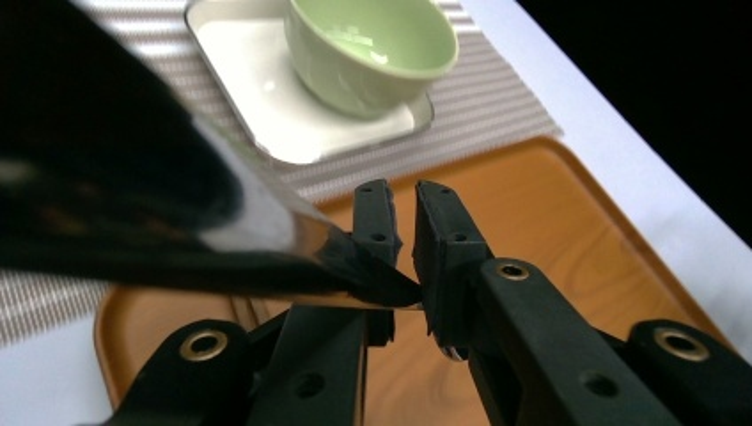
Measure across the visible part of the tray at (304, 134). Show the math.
Real size ≈ 15.0 cm
Edges: (187, 19), (375, 143)
Size in the image = √((375 − 187)² + (143 − 19)²) = 225 px
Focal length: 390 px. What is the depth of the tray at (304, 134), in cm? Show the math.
Depth = focal length × real size ÷ size in the image = 390 × 15.0 ÷ 225 = 26.0 cm
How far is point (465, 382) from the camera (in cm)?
21.1
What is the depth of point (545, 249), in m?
0.291
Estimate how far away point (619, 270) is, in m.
0.314
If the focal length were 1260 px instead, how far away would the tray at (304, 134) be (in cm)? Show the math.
Depth = focal length × real size ÷ size in the image = 1260 × 15.0 ÷ 225 = 84.0 cm
